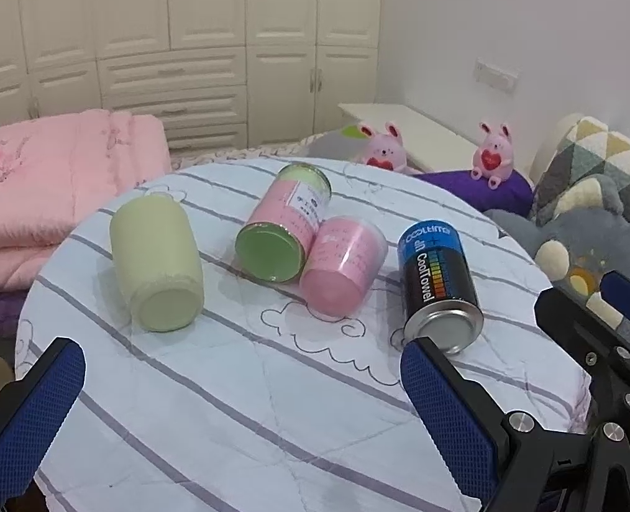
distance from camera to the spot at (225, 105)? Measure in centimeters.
Around 195.6 centimeters.
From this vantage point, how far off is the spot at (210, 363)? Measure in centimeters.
27.5 centimeters or so.
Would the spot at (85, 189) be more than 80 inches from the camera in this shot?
No.
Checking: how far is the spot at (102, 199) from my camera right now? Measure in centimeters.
About 82.3 centimeters.
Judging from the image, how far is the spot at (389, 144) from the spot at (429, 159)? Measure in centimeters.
58.4 centimeters or so.
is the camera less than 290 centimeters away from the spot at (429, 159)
Yes.
